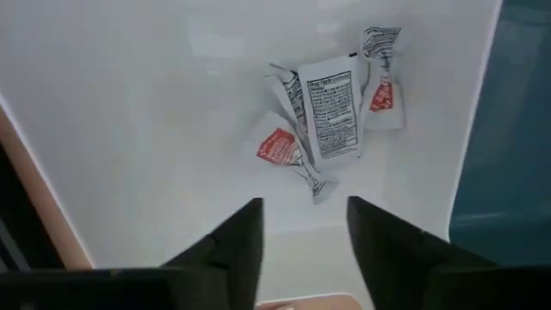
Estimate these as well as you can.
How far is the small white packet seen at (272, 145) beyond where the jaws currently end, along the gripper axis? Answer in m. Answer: 0.046 m.
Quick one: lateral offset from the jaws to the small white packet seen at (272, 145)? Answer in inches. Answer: Left: 0.5 in.
